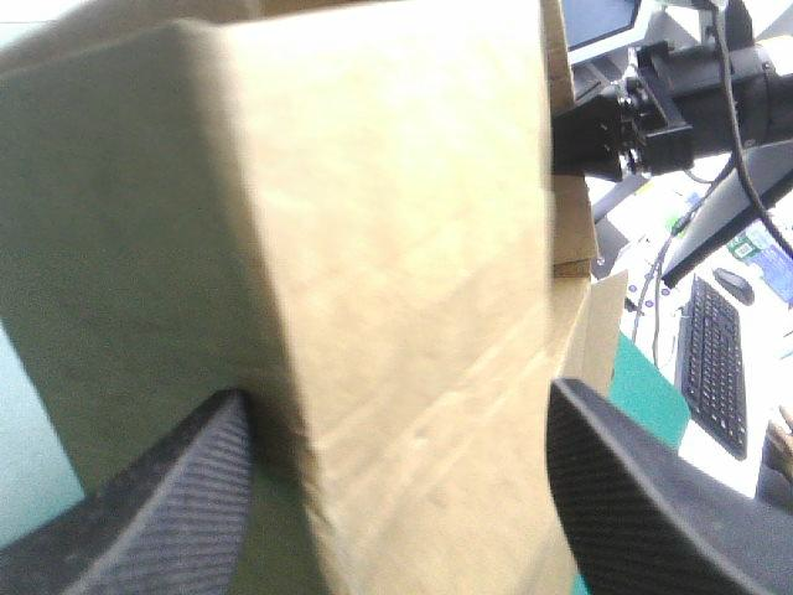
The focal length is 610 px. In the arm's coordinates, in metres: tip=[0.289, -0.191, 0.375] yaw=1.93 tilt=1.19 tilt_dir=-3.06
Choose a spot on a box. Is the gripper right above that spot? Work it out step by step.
Box: pixel (295, 210)
Spot straight below the gripper: (363, 454)
Offset right in the image ≈ -0.035 m
Offset up in the image ≈ 0.023 m
Image right, in the arm's axes = (cos(yaw), sin(yaw)) = (cos(1.93), sin(1.93)) = (-0.352, 0.936)
Image up, in the arm's axes = (-sin(yaw), cos(yaw)) = (-0.936, -0.352)
Move = offset right × image right + offset up × image up = -0.035 × (-0.352, 0.936) + 0.023 × (-0.936, -0.352) = (-0.009, -0.041) m
Goal = tip + move = (0.289, -0.191) + (-0.009, -0.041) = (0.280, -0.232) m
Length of the move = √((-0.009)² + (-0.041)²) = 0.042 m
Lined up (within 0.02 m)? 0.042 ≥ 0.02, so no
